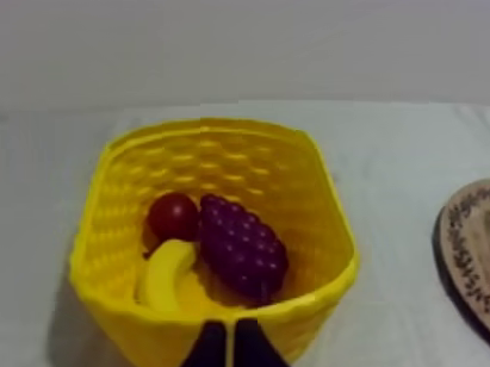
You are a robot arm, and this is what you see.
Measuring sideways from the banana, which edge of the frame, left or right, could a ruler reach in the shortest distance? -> Left
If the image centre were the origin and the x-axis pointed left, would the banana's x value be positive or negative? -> Positive
